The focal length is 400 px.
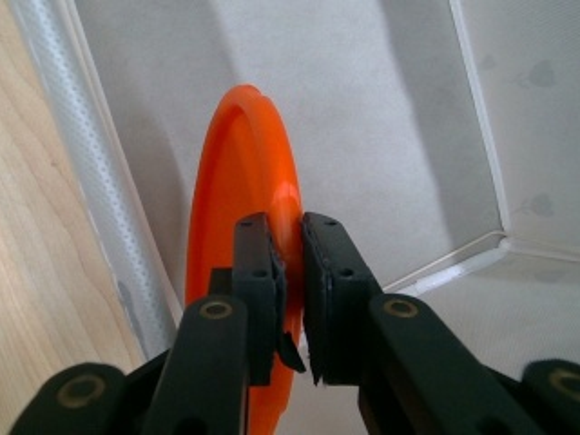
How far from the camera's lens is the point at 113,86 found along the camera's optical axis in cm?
24.8

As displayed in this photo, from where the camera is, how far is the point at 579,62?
25.8 cm

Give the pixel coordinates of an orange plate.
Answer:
[241,182]

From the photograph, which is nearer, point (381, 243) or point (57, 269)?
point (57, 269)

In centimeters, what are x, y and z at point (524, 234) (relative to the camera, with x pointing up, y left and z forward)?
(-1.3, -18.2, 32.5)

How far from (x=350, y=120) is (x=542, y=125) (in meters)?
0.131

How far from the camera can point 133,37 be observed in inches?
9.80

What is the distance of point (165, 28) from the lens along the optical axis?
0.255m

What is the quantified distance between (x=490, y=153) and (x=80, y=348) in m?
0.339

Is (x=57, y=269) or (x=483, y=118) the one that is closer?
(x=57, y=269)

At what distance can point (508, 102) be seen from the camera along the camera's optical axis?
1.007 feet

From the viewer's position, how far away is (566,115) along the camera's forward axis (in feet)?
0.899

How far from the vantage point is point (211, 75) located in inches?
10.47

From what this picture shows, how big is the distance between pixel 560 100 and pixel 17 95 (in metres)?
0.346

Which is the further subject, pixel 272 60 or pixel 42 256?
pixel 272 60

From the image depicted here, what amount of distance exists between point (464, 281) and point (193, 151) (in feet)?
0.751

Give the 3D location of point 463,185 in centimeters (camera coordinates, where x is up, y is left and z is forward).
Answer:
(2.5, -13.8, 33.0)

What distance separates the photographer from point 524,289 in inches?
11.21
